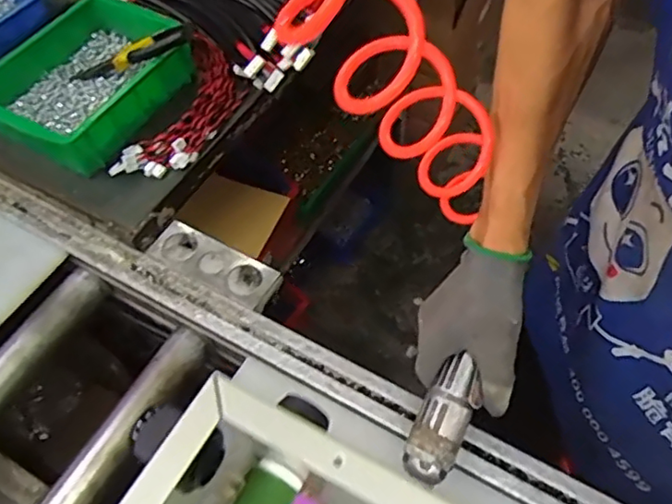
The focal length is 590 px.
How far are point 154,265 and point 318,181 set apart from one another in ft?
1.794

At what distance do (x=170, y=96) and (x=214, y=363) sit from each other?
35.6 centimetres

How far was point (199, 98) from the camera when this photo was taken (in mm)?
768

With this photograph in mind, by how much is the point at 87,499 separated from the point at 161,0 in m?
0.672

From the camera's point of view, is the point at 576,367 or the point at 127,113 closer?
the point at 576,367

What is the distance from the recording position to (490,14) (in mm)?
1351

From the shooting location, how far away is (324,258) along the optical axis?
146.9 cm

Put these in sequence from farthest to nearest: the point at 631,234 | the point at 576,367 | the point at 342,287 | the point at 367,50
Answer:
the point at 342,287 → the point at 576,367 → the point at 631,234 → the point at 367,50

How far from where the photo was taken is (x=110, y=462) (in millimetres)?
567

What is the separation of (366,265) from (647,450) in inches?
40.40

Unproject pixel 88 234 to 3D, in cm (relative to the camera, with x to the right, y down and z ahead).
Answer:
(-28.6, -2.1, 69.3)

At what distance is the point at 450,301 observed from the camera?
1.657 ft

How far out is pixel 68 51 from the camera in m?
0.797

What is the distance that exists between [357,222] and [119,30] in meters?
0.817

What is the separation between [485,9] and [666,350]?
109.3 centimetres

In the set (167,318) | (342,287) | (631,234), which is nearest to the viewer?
(631,234)

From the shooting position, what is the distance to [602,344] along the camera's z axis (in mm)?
526

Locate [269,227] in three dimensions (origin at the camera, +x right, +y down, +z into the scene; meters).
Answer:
(-0.140, -0.052, 1.245)

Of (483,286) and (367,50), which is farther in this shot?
(483,286)

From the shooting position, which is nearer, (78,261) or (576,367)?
(576,367)

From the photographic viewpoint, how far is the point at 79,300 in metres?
0.667

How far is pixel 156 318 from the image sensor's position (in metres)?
0.694

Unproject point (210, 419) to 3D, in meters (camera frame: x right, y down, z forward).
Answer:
(-0.051, 0.068, 0.244)
